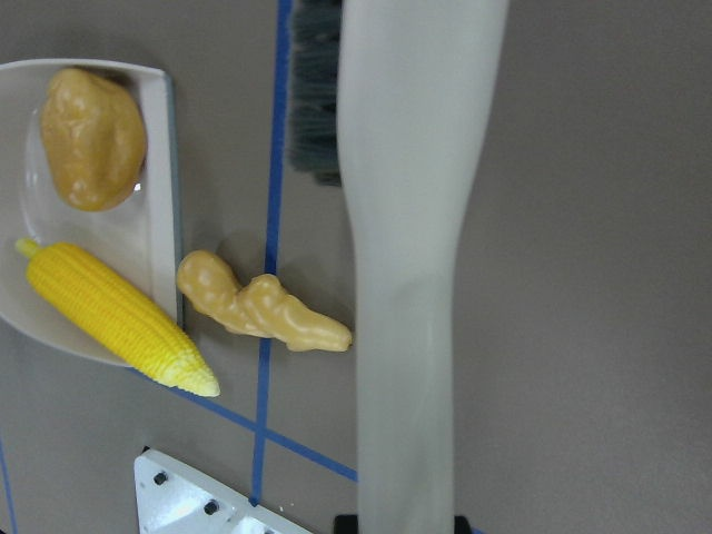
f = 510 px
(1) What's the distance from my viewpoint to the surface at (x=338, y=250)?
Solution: 328mm
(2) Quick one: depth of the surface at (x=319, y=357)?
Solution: 363mm
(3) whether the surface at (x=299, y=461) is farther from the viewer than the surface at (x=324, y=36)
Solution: yes
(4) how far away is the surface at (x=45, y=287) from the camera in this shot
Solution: 398mm
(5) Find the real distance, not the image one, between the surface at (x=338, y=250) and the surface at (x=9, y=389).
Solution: 491mm
